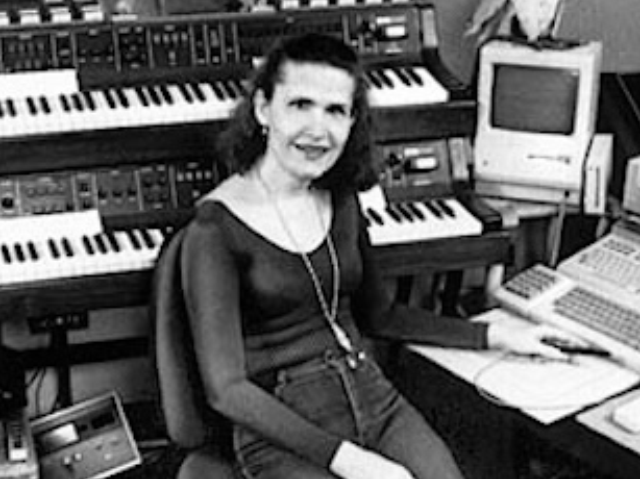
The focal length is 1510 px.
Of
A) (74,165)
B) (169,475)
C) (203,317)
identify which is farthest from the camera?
(169,475)

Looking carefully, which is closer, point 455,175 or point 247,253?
point 247,253

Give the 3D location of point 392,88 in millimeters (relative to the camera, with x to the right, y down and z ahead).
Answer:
(166, -341, 3453)

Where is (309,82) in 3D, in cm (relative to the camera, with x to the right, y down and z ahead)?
(-2, -28, 272)

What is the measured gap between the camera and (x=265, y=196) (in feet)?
9.29

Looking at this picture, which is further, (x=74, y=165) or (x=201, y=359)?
(x=74, y=165)

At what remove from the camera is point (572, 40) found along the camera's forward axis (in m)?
3.90

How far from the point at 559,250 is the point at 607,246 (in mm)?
579

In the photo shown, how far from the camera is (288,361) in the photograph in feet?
9.40

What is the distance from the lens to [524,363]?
9.55 ft

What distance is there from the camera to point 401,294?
3.88 meters

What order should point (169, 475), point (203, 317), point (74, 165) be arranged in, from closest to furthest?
point (203, 317) → point (74, 165) → point (169, 475)

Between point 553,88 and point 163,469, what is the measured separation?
4.49ft

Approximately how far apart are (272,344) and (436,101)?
840 millimetres

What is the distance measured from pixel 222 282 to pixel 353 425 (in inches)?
16.0

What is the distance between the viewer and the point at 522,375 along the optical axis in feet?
9.38

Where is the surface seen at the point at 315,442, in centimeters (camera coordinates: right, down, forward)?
(-1, 36, 265)

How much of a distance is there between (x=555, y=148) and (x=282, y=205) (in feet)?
2.89

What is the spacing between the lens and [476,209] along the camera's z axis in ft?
11.1

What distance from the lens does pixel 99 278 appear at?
3032 millimetres

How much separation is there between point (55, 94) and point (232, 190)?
0.65 meters

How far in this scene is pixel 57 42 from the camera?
3360 millimetres

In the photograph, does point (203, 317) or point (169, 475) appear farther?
point (169, 475)
